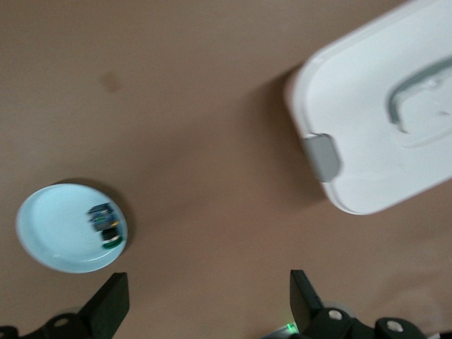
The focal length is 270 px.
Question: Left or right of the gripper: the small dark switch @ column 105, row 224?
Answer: Left

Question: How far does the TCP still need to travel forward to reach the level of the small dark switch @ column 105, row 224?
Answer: About 12.4 inches

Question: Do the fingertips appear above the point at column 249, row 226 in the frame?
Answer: No

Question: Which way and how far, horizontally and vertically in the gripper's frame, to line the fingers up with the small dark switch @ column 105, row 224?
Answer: Left 8.2 inches and down 2.3 inches

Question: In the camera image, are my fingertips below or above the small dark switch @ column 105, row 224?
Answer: Below

